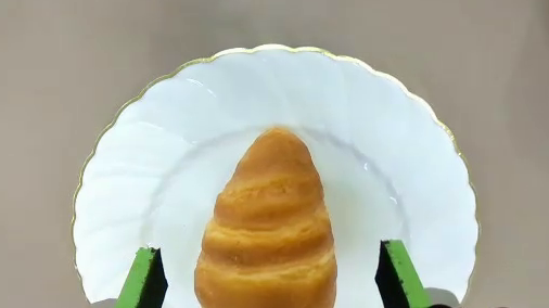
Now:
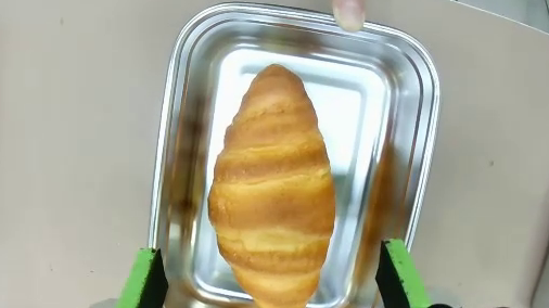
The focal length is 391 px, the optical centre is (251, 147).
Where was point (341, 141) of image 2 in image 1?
out of view
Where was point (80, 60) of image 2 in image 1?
out of view
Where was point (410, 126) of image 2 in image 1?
out of view
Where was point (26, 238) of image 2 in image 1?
out of view
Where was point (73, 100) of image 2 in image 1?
out of view
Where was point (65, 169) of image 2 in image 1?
out of view
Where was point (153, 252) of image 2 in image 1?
on the gripper
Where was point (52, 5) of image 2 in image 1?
out of view
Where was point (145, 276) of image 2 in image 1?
on the gripper
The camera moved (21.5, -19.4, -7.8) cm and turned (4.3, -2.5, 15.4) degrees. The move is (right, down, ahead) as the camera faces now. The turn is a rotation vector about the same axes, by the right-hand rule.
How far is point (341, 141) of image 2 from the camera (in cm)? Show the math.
In image 1: out of view, so can't triangulate
Depth by eye ≈ 22.9 cm
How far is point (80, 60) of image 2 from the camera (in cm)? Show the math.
In image 1: out of view, so can't triangulate
Depth by eye ≈ 23.6 cm
